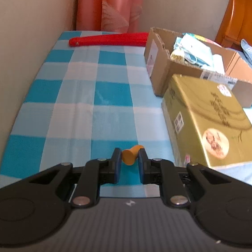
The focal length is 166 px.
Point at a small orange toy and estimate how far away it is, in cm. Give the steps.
Location: (131, 156)
Edge pixels: (124, 163), (136, 144)
Span in pixels = √((136 − 124)² + (163 − 144)²) = 22 px
Real span ≈ 2.2 cm
Distance from the camera = focal length × real span / span in pixels = 166 × 2.2 / 22 = 16.6 cm
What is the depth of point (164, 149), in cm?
19.7
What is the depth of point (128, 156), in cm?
15.4
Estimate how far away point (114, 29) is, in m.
0.48
